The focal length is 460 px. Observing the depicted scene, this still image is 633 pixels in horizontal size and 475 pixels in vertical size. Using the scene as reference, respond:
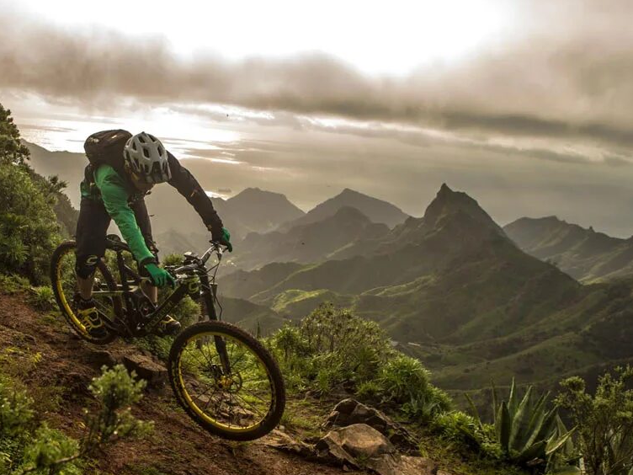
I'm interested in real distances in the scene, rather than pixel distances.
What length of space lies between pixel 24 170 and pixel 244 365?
11.9 meters

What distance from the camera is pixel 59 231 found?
11629 mm

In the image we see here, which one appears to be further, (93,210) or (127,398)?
(93,210)

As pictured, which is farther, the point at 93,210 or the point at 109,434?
the point at 93,210

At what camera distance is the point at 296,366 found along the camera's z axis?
9.44 metres

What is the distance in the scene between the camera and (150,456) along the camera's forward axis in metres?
4.42

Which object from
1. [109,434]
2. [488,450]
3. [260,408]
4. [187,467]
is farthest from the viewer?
[488,450]

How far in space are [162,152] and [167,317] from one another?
2.17 meters

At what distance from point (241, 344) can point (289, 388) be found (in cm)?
409

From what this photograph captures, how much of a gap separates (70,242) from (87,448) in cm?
584

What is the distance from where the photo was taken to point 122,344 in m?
7.08

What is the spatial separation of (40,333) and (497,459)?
7201 mm

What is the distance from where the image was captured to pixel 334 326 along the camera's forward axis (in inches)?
424

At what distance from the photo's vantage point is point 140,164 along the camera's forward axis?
535 centimetres

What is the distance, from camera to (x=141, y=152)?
5.36 m

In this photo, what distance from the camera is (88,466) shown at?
3.75m

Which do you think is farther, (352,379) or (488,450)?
(352,379)

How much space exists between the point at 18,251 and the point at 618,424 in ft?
35.4

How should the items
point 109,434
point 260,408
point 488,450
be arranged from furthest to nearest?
point 488,450 > point 260,408 > point 109,434

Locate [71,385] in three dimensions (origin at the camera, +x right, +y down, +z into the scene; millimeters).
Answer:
(-2909, 1756, 5199)

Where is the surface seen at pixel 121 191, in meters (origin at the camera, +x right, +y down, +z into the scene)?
(-2.40, -0.56, 5.49)

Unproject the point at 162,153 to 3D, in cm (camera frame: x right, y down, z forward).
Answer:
(-190, -102, 552)

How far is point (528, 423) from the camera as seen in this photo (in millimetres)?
7621
